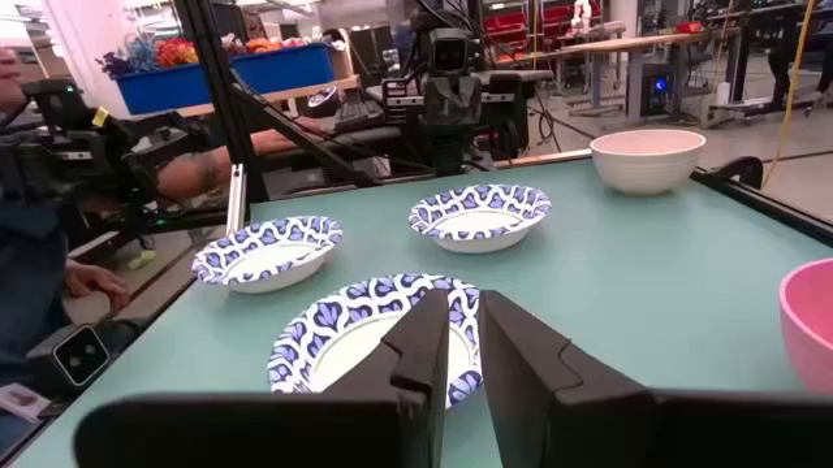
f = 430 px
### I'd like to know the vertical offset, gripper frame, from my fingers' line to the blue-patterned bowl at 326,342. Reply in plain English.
About 16 cm down.

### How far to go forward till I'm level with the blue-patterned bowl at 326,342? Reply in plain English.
Approx. 22 cm.

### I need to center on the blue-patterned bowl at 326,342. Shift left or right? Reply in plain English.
Easy: left.

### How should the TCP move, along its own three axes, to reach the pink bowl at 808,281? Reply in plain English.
Move 23 cm right, 6 cm down and 14 cm forward.

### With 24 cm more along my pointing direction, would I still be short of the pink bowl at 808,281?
No.

